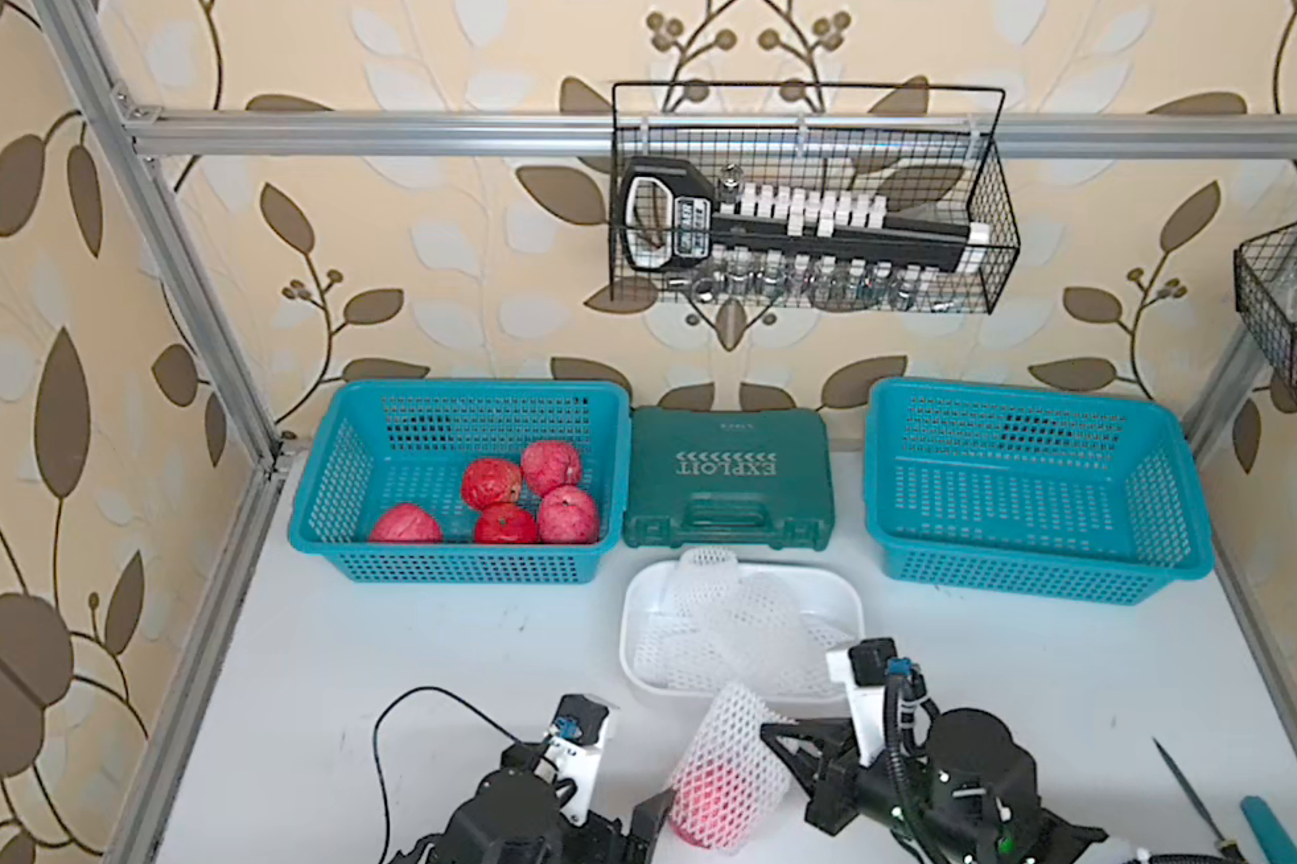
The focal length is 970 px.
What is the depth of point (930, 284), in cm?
88.7
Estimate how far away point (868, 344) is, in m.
1.144
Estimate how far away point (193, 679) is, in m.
1.072
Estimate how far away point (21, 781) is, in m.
0.828
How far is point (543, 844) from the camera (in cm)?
63.9
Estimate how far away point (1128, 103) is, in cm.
92.0
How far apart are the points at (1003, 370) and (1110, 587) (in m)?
0.301
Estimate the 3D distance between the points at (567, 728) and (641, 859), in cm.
12.2
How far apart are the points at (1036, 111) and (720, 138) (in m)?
0.305
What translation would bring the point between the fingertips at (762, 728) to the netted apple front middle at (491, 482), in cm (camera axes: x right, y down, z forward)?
-28.3, -22.6, 29.9
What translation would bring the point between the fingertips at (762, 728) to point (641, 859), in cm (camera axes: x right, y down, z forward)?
-10.0, 8.2, -8.8
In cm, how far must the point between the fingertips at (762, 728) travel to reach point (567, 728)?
19.7
